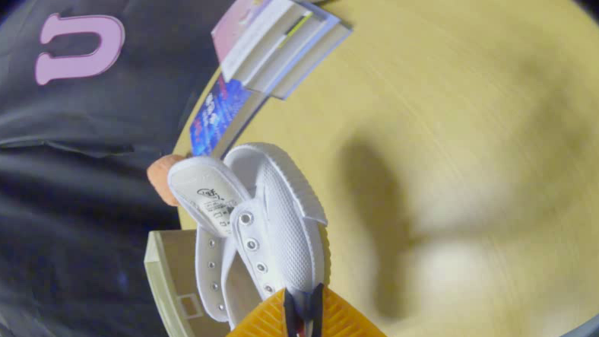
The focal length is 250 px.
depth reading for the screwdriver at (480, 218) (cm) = Not found
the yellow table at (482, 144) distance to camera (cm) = 18.6
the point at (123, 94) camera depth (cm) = 64.1
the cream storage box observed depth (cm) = 25.7
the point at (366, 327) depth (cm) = 8.5
